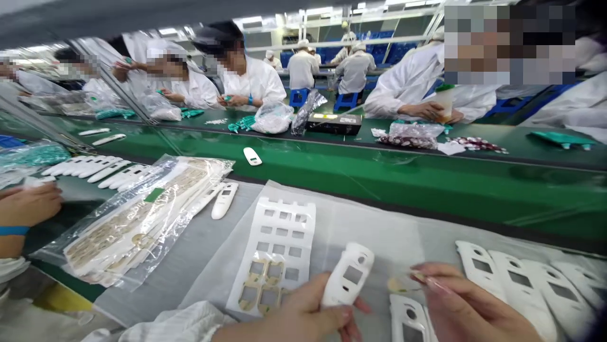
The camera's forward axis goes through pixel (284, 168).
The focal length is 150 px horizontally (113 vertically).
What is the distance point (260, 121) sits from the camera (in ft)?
2.140

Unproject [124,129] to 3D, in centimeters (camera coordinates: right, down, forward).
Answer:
(-126.7, -41.3, 117.3)

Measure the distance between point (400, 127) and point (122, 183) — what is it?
0.976 m

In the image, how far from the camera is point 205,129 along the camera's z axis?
0.826m

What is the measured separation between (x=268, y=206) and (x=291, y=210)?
4.8 centimetres

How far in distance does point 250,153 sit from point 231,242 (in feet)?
1.284

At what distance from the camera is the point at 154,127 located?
91.5 cm

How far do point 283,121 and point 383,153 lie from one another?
46.8cm

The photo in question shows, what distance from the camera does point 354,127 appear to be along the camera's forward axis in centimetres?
64.0

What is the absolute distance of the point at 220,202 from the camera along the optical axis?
1.250 ft

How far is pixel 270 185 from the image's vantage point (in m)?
0.405

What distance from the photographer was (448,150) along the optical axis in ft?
1.787

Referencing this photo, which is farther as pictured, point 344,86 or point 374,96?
point 344,86

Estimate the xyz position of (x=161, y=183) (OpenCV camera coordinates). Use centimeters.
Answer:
(-37.7, 6.0, 45.5)

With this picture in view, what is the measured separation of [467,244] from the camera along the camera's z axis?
278mm

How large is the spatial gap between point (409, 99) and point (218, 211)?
1.115 m

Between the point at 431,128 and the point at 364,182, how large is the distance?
1.283ft

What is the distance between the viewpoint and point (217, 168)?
47.0 centimetres

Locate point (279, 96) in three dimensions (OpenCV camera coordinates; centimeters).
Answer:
(-2.5, -57.8, 88.6)
